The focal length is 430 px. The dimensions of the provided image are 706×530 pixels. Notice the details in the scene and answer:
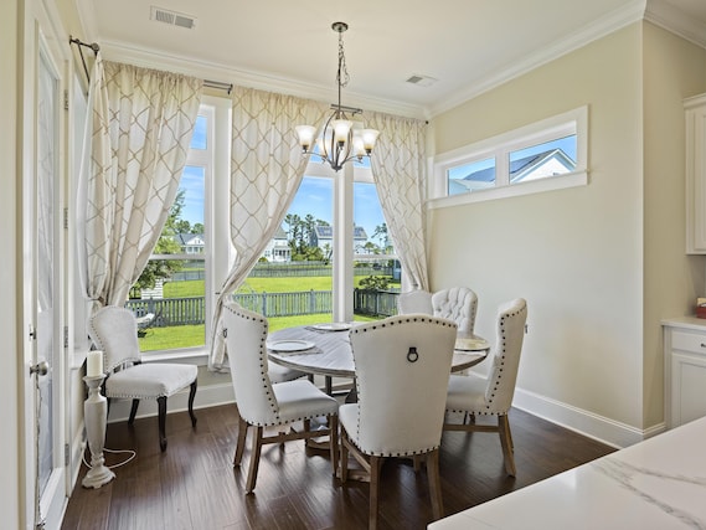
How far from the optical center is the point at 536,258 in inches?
145

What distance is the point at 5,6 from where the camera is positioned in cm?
139

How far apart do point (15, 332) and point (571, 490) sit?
1686 millimetres

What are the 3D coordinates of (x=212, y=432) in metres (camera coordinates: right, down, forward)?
(-1.08, 1.29, 3.38)

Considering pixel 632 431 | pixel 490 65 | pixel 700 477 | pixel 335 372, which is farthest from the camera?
pixel 490 65

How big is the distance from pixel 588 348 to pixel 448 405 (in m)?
1.38

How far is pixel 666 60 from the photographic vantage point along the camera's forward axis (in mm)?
3020

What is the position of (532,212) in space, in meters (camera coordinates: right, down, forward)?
(1.57, -0.45, 3.72)

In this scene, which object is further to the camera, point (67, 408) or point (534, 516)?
point (67, 408)

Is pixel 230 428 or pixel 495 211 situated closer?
pixel 230 428

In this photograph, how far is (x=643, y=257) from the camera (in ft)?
9.49

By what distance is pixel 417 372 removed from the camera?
2.05 meters

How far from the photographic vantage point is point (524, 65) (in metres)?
3.74

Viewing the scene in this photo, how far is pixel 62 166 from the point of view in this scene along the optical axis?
245 cm

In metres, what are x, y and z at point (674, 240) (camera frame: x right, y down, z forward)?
(2.34, -0.18, 3.08)

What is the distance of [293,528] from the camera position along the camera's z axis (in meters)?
2.18

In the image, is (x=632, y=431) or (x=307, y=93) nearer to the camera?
(x=632, y=431)

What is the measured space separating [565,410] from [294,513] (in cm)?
230

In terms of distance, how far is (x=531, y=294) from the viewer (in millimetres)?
3743

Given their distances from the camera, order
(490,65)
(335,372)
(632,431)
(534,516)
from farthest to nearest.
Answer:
(490,65) → (632,431) → (335,372) → (534,516)

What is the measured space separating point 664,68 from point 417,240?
2643 millimetres

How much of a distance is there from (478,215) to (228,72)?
8.92 ft

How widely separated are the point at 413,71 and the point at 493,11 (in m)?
1.08
